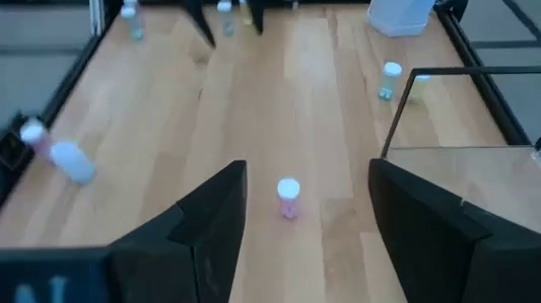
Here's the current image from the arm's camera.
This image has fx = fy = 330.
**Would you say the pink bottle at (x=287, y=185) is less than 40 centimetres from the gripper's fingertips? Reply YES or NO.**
YES

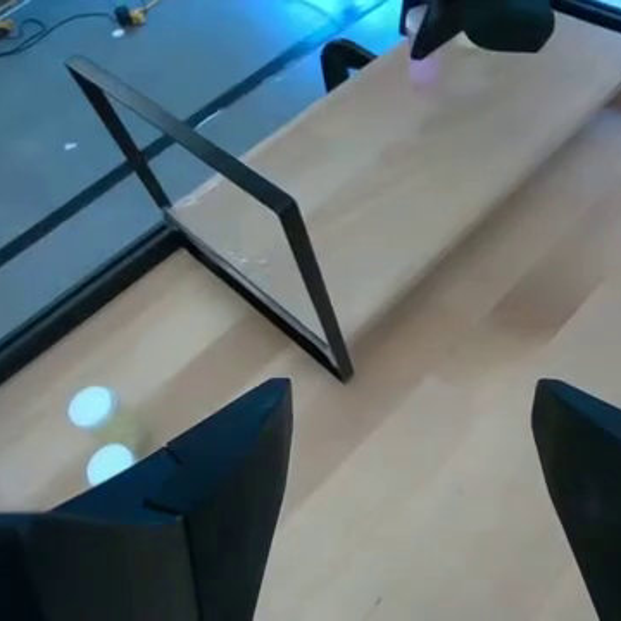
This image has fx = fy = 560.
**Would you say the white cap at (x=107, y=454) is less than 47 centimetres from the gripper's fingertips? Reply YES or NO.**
YES

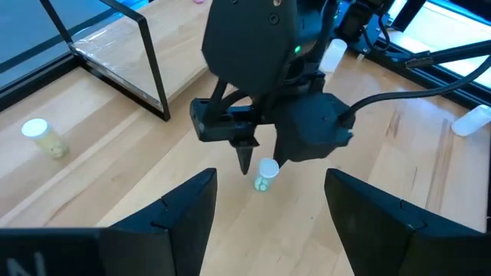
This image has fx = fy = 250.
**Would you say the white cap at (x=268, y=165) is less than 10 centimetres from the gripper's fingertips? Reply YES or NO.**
NO

